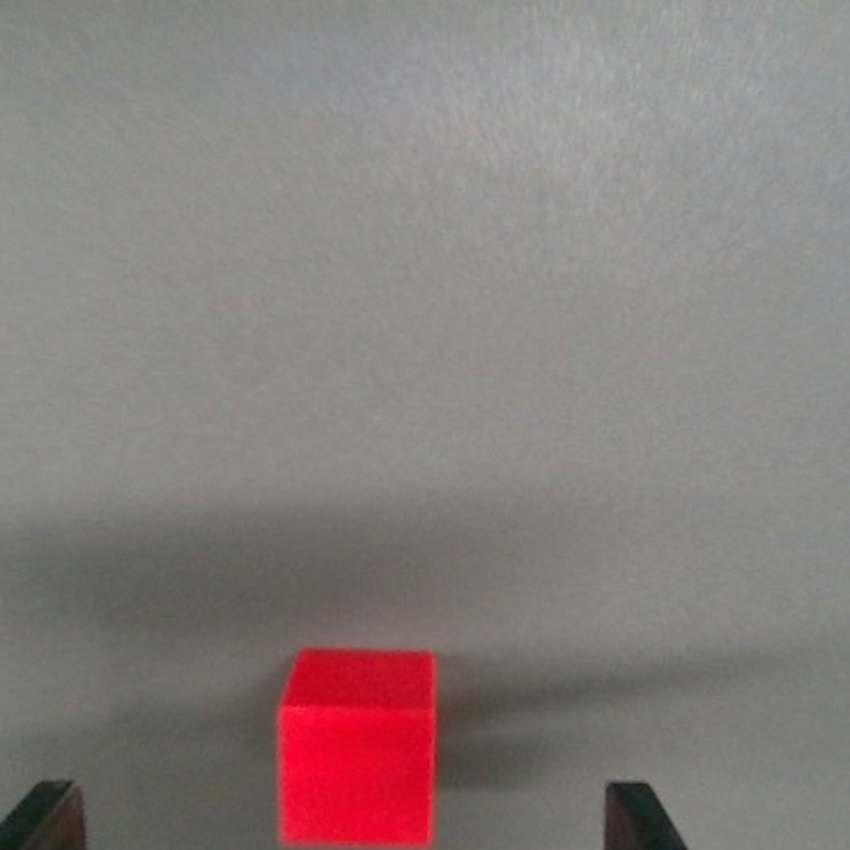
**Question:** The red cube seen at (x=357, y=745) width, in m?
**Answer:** 0.035

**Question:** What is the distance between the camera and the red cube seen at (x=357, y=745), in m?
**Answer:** 0.194

